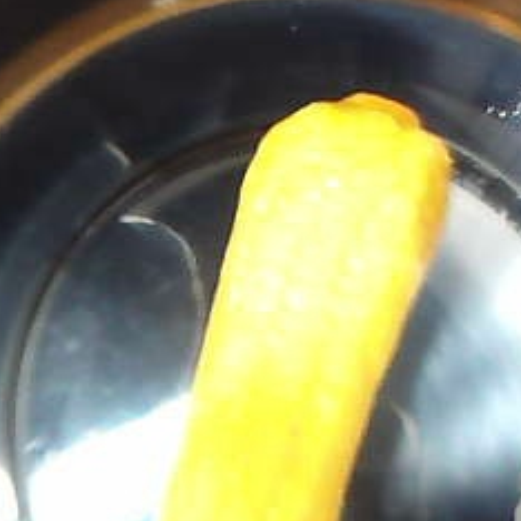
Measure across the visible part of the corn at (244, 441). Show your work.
True size ≈ 3.0 cm
Endpoints: (188, 423), (347, 474)
Apparent size = sqrt((347 - 188)^2 + (474 - 423)^2) = 167 px
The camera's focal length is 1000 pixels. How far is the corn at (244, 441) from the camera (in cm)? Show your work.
Distance = focal length * true size / apparent size = 1000 * 3.0 / 167 = 18.0 cm
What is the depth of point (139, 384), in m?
0.234
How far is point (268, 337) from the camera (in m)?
0.178
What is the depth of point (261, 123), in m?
0.232
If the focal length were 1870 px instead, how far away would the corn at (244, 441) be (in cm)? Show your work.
Distance = focal length * true size / apparent size = 1870 * 3.0 / 167 = 33.6 cm
